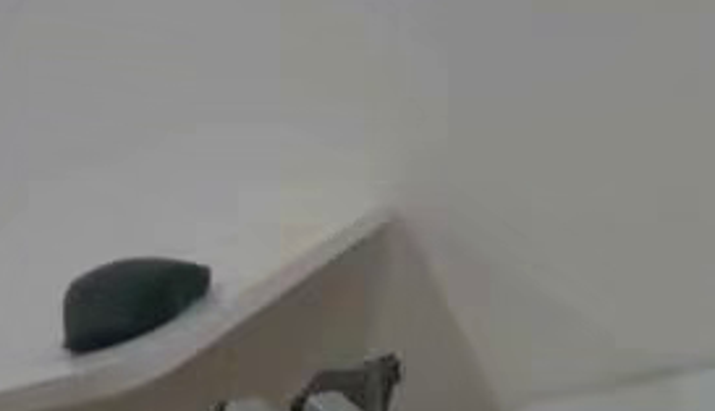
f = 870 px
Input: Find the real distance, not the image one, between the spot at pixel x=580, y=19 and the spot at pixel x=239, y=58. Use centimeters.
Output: 29.7 centimeters.
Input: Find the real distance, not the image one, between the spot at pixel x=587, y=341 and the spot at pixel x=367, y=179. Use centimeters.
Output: 23.4 centimeters.
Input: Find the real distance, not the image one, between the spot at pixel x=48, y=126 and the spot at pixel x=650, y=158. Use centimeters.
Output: 55.1 centimeters.
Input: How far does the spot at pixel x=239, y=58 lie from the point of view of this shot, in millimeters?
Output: 775 millimeters.
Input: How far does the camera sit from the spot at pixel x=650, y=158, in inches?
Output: 26.0 inches.
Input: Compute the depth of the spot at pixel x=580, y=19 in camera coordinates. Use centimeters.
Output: 65.6 centimeters.
